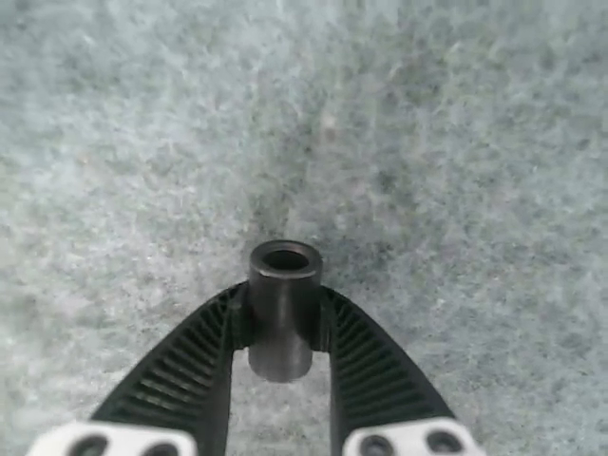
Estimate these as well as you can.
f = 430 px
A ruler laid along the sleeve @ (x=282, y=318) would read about 39 mm.
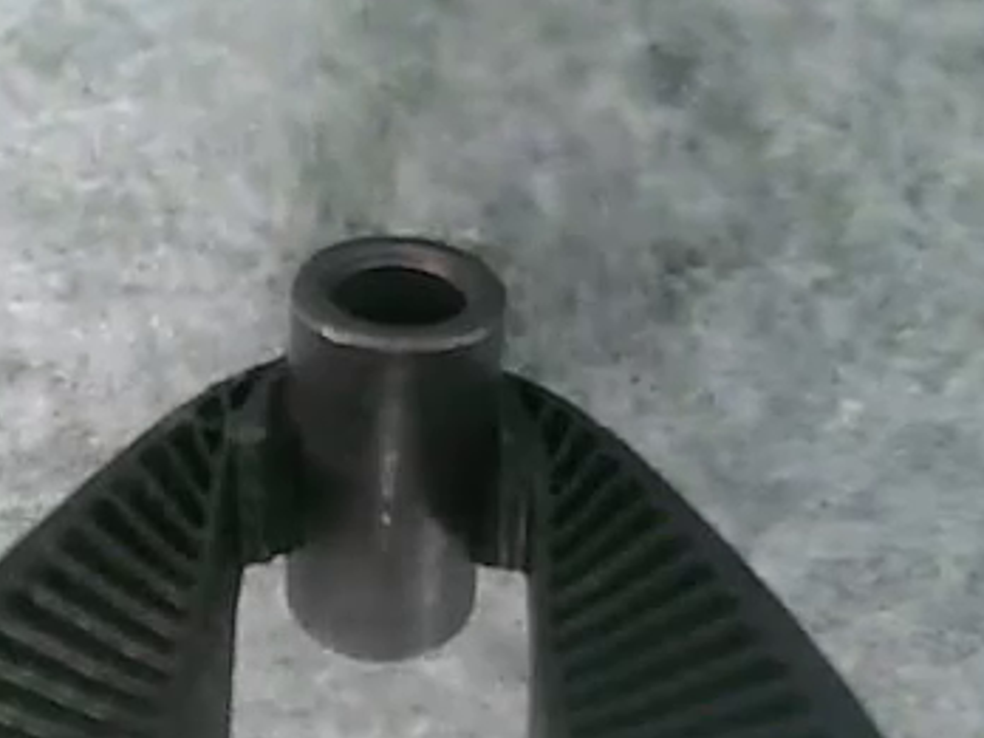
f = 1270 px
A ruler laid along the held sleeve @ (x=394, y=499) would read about 39 mm.
